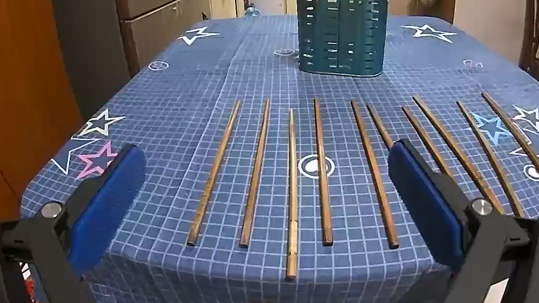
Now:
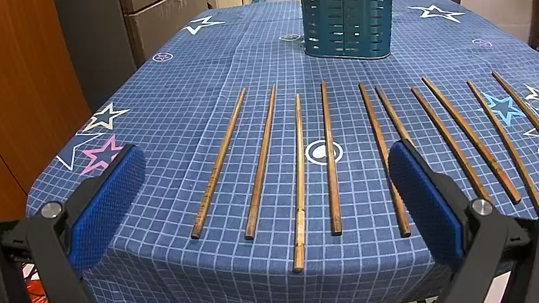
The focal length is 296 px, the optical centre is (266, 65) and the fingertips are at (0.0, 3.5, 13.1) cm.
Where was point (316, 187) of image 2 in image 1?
[308, 199]
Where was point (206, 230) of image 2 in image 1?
[201, 238]
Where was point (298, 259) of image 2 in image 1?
[291, 267]
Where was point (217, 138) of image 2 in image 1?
[213, 149]
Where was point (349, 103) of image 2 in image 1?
[341, 120]
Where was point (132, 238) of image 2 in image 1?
[129, 243]
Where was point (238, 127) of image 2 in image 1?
[232, 139]
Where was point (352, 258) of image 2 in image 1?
[342, 267]
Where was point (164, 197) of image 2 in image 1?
[160, 205]
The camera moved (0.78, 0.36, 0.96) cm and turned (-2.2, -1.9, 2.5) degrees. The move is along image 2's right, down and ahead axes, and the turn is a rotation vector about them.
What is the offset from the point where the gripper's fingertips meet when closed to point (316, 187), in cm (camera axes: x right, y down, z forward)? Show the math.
Match in image 1: (308, 199)
Lens distortion: too large to triangulate
Depth ≈ 23.8 cm
Right of the camera ≈ 4.3 cm
Down from the camera ≈ 10.6 cm
Offset = (right, down, depth) − fingertips = (4.3, 10.6, 23.8) − (0.0, 3.5, 13.1) = (4.3, 7.1, 10.7) cm
Between the fingers? no
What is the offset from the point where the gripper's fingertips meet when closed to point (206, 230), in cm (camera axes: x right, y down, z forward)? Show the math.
Match in image 1: (201, 238)
Lens distortion: too large to triangulate
Depth ≈ 20.5 cm
Right of the camera ≈ -4.8 cm
Down from the camera ≈ 13.1 cm
Offset = (right, down, depth) − fingertips = (-4.8, 13.1, 20.5) − (0.0, 3.5, 13.1) = (-4.8, 9.6, 7.4) cm
Between the fingers? no
